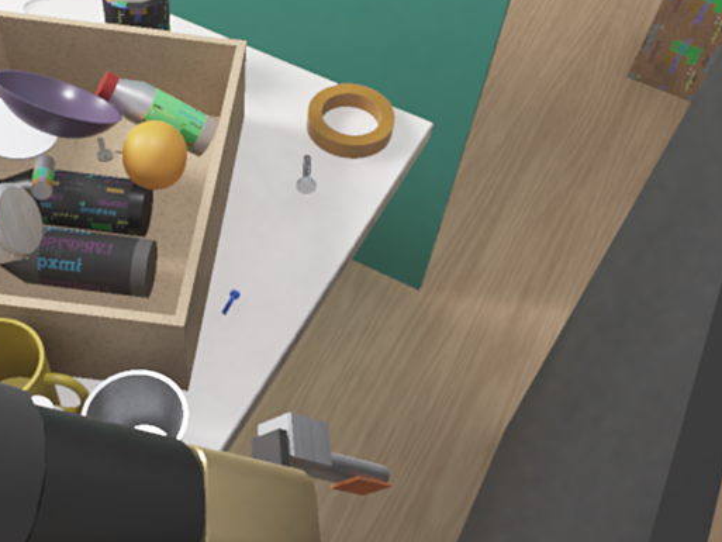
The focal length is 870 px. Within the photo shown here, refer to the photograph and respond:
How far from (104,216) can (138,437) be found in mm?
669

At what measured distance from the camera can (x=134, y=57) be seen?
1.024 metres

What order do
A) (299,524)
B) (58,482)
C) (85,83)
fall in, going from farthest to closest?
(85,83) > (299,524) > (58,482)

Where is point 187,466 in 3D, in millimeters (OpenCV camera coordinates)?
(-60, 68, 298)

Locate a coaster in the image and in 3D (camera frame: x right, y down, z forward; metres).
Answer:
(9, 134), at (-0.377, -0.147, 0.914)

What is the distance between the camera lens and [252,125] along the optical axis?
1096 millimetres

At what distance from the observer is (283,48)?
4.795 ft

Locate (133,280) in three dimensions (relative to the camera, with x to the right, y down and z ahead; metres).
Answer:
(-0.233, 0.010, 0.876)

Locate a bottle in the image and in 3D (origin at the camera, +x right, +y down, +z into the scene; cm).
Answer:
(90, 262), at (-27.4, -0.9, 87.0)

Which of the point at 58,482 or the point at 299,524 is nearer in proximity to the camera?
the point at 58,482

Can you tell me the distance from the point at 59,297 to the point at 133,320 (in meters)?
0.182

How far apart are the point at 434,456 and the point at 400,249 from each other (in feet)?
1.326

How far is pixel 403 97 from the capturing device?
1.423 meters

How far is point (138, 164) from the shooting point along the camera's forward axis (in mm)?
884

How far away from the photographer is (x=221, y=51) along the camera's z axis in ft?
3.315

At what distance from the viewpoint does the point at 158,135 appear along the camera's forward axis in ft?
2.909

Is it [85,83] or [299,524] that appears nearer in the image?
[299,524]

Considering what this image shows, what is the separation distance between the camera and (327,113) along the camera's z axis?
3.695 feet

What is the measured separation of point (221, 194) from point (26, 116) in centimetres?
21.7
